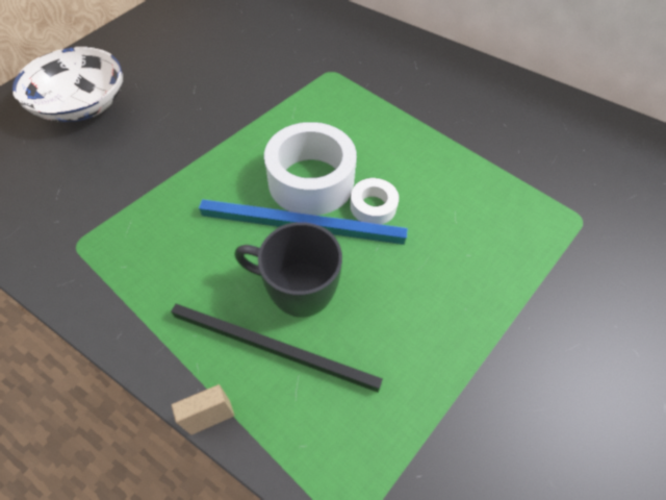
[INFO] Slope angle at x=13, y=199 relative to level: 0 degrees
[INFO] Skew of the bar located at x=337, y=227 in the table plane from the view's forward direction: 83 degrees
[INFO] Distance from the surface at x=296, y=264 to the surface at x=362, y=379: 147mm
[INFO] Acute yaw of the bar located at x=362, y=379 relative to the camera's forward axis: 72 degrees
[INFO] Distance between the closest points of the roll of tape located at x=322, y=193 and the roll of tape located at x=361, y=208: 4mm
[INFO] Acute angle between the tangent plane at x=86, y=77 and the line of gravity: 52 degrees
